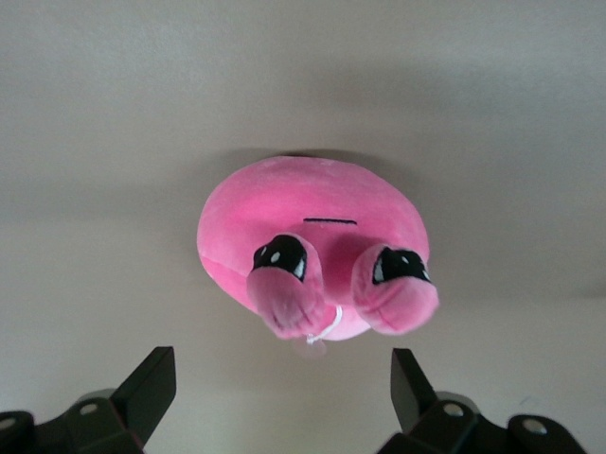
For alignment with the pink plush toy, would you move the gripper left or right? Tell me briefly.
Right, as far as I can tell.

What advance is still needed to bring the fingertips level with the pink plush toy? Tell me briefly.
0.077m.

